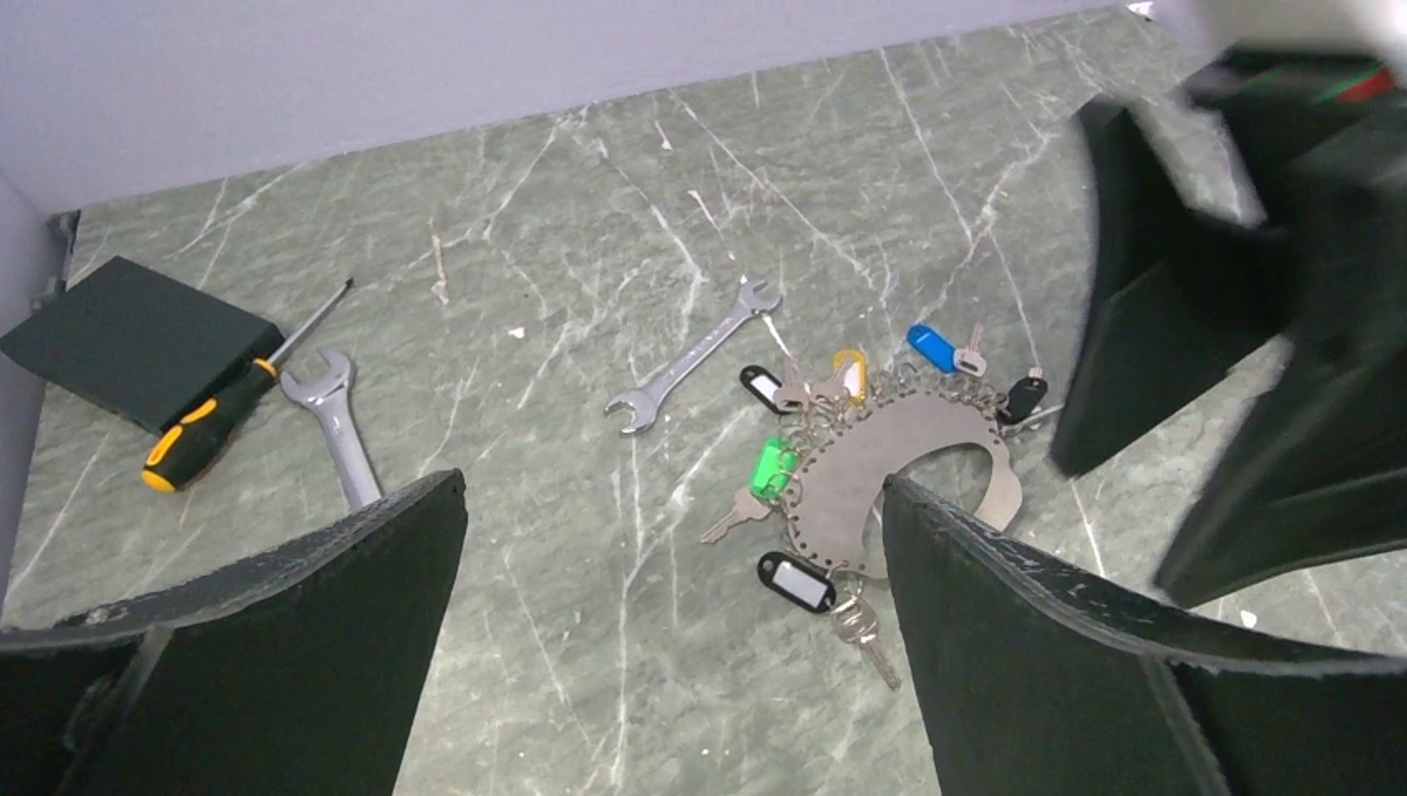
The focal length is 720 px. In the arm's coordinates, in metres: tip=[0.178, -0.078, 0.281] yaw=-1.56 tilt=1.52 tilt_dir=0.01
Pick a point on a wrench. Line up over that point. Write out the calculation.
Wrench: pixel (642, 397)
Going straight down, the gripper lands at: (670, 750)
Error right in the image ≈ -0.028 m
Error up in the image ≈ 0.222 m
Image right, in the arm's axes = (cos(yaw), sin(yaw)) = (cos(-1.56), sin(-1.56)) = (0.011, -1.000)
Image up, in the arm's axes = (-sin(yaw), cos(yaw)) = (1.000, 0.011)
Move = error right × image right + error up × image up = -0.028 × (0.011, -1.000) + 0.222 × (1.000, 0.011) = (0.222, 0.030) m
Goal = tip + move = (0.178, -0.078) + (0.222, 0.030) = (0.400, -0.048) m
Distance to move = √(0.222² + 0.030²) = 0.224 m
Lined up to begin with (within 0.02 m)? 0.224 ≥ 0.02, so no
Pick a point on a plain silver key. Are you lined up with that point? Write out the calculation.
Plain silver key: pixel (749, 509)
Going straight down, the gripper lands at: (670, 750)
Error right in the image ≈ 0.045 m
Error up in the image ≈ 0.140 m
Image right, in the arm's axes = (cos(yaw), sin(yaw)) = (cos(-1.56), sin(-1.56)) = (0.011, -1.000)
Image up, in the arm's axes = (-sin(yaw), cos(yaw)) = (1.000, 0.011)
Move = error right × image right + error up × image up = 0.045 × (0.011, -1.000) + 0.140 × (1.000, 0.011) = (0.140, -0.043) m
Goal = tip + move = (0.178, -0.078) + (0.140, -0.043) = (0.318, -0.121) m
Distance to move = √(0.140² + (-0.043)²) = 0.146 m
Lined up (within 0.02 m)? 0.146 ≥ 0.02, so no
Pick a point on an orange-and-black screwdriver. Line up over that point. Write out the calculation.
Orange-and-black screwdriver: pixel (188, 448)
Going straight down, the gripper lands at: (670, 750)
Error right in the image ≈ -0.308 m
Error up in the image ≈ 0.162 m
Image right, in the arm's axes = (cos(yaw), sin(yaw)) = (cos(-1.56), sin(-1.56)) = (0.011, -1.000)
Image up, in the arm's axes = (-sin(yaw), cos(yaw)) = (1.000, 0.011)
Move = error right × image right + error up × image up = -0.308 × (0.011, -1.000) + 0.162 × (1.000, 0.011) = (0.159, 0.310) m
Goal = tip + move = (0.178, -0.078) + (0.159, 0.310) = (0.337, 0.232) m
Distance to move = √(0.159² + 0.310²) = 0.348 m
Lined up to begin with (within 0.02 m)? 0.348 ≥ 0.02, so no
